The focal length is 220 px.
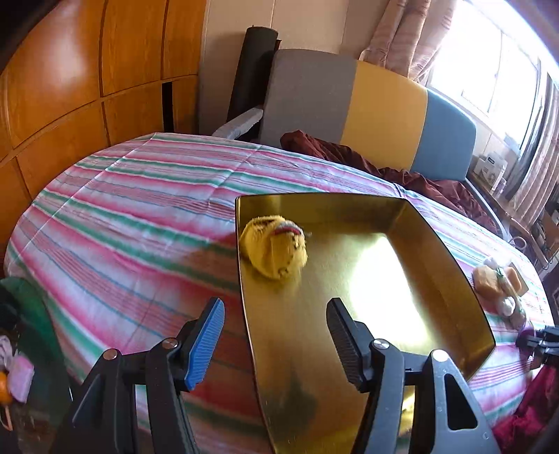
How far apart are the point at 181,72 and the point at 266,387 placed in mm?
1309

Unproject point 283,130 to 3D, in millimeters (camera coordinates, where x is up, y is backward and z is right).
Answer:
(526, -898, 39)

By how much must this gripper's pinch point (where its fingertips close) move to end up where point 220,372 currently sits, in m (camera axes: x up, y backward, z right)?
(-0.078, -0.029, -0.047)

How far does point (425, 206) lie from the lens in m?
0.41

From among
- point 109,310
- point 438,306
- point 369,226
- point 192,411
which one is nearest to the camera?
point 192,411

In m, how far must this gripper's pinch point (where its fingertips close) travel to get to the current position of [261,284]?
0.10

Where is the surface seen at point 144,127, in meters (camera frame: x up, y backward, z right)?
(0.523, -0.735, -0.588)

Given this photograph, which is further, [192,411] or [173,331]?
[173,331]

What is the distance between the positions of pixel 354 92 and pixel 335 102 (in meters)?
0.11

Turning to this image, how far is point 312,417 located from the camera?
0.454 ft

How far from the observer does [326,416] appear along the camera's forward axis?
0.14m

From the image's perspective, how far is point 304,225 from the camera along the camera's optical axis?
0.988 feet

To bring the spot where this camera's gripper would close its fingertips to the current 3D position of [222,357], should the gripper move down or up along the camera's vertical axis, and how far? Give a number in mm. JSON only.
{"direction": "down", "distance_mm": 68}

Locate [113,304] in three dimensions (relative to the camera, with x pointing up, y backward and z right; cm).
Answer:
(-6.7, -18.2, -17.9)

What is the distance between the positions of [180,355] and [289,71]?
106.7 centimetres

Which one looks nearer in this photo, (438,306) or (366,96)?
(438,306)

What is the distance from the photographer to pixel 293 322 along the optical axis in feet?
0.67

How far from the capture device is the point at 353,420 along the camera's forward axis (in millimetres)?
135

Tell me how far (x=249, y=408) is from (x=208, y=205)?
0.27 meters

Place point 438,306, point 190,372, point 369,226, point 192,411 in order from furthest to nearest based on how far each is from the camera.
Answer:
point 369,226, point 438,306, point 192,411, point 190,372

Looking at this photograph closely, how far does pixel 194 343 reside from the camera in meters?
0.08

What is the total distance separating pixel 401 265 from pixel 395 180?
31.6cm

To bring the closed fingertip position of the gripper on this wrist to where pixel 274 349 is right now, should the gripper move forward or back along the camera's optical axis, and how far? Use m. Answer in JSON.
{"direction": "forward", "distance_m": 0.052}

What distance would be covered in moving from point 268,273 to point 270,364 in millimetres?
94

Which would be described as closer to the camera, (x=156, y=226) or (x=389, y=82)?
(x=156, y=226)

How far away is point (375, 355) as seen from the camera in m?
0.07

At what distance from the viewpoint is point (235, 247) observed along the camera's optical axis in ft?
0.87
